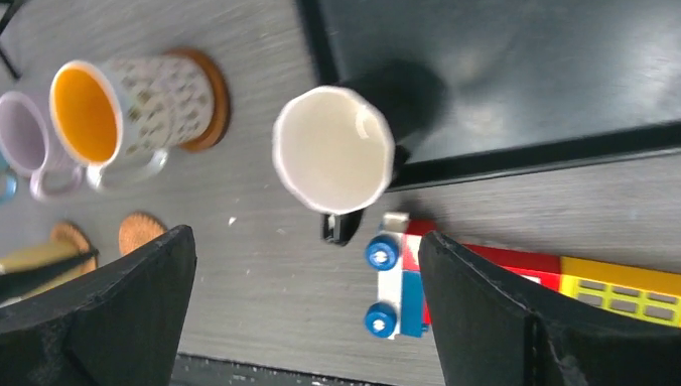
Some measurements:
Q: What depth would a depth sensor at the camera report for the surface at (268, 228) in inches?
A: 18.4
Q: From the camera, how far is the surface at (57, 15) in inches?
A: 19.8
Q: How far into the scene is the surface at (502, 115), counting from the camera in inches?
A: 13.3
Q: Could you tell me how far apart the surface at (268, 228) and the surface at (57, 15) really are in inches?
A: 14.6
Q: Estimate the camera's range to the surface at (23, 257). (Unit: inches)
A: 22.7
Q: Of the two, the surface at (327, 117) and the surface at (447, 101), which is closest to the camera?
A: surface at (327, 117)
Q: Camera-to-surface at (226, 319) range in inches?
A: 21.4
